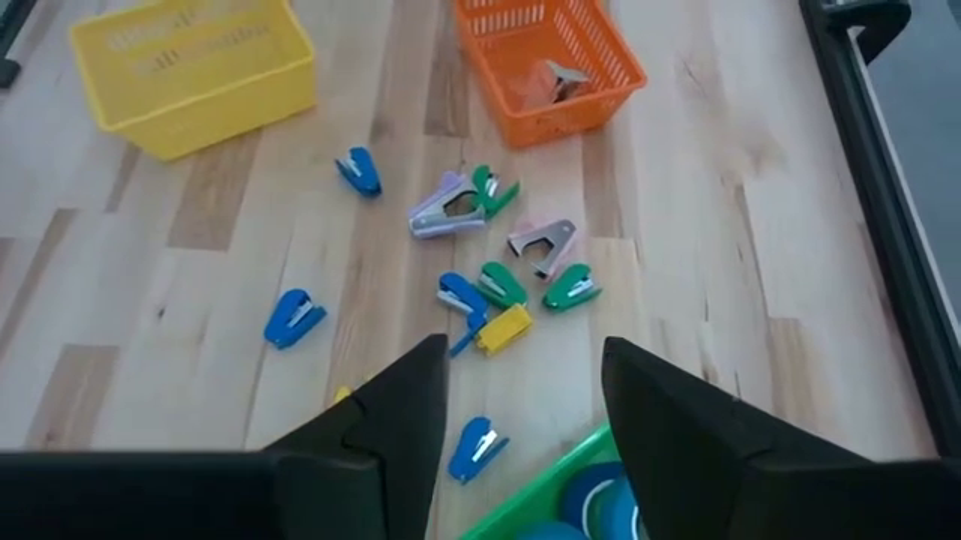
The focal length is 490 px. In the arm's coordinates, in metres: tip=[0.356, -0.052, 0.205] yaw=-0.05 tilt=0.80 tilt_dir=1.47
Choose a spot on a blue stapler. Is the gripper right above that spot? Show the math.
Blue stapler: pixel (295, 317)
Where the gripper would land: (479, 444)
Offset right in the picture ≈ -0.122 m
Offset up in the picture ≈ 0.078 m
Picture right, in the arm's axes = (cos(yaw), sin(yaw)) = (cos(-0.05), sin(-0.05)) = (0.999, -0.050)
Picture up, in the arm's axes = (-sin(yaw), cos(yaw)) = (0.050, 0.999)
Move = offset right × picture right + offset up × picture up = -0.122 × (0.999, -0.050) + 0.078 × (0.050, 0.999) = (-0.118, 0.084) m
Goal = tip + move = (0.356, -0.052) + (-0.118, 0.084) = (0.238, 0.032) m
Distance to move = √((-0.118)² + 0.084²) = 0.145 m
Lined up (within 0.02 m)? 0.145 ≥ 0.02, so no
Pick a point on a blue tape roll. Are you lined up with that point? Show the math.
Blue tape roll: pixel (595, 477)
Where the gripper would land: (479, 444)
Offset right in the picture ≈ 0.066 m
Offset up in the picture ≈ -0.020 m
Picture right, in the arm's axes = (cos(yaw), sin(yaw)) = (cos(-0.05), sin(-0.05)) = (0.999, -0.050)
Picture up, in the arm's axes = (-sin(yaw), cos(yaw)) = (0.050, 0.999)
Move = offset right × picture right + offset up × picture up = 0.066 × (0.999, -0.050) + (-0.020) × (0.050, 0.999) = (0.065, -0.023) m
Goal = tip + move = (0.356, -0.052) + (0.065, -0.023) = (0.421, -0.075) m
Distance to move = √(0.065² + (-0.023)²) = 0.069 m
Lined up (within 0.02 m)? 0.069 ≥ 0.02, so no
